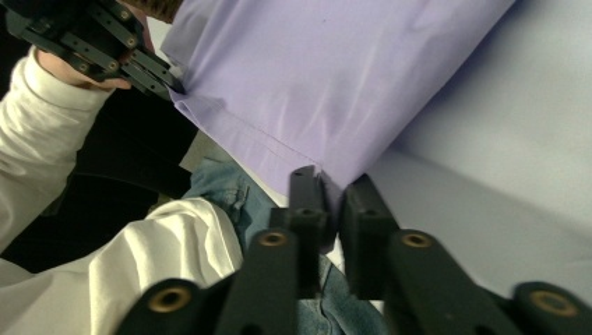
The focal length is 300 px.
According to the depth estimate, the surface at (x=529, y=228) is 9.9cm from the camera.
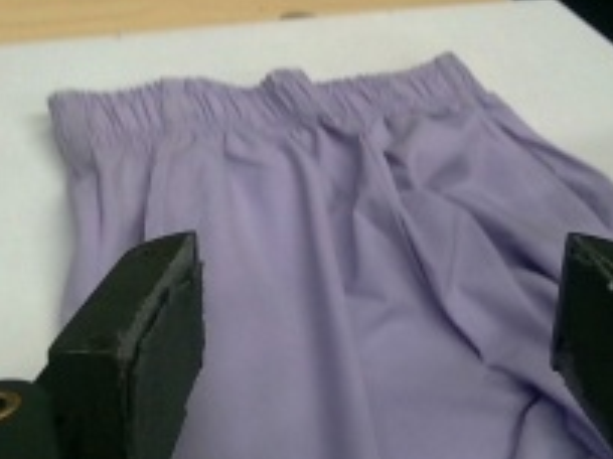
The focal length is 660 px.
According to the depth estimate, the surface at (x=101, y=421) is 6.7cm from the camera.
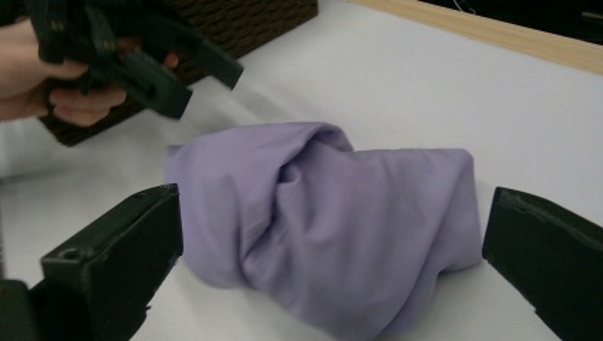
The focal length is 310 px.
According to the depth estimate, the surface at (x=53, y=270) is 5.1cm from the camera.
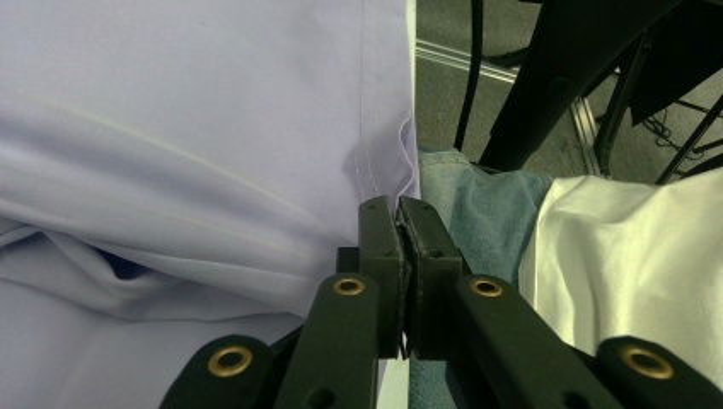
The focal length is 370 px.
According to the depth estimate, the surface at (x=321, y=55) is 19.5cm from the camera.
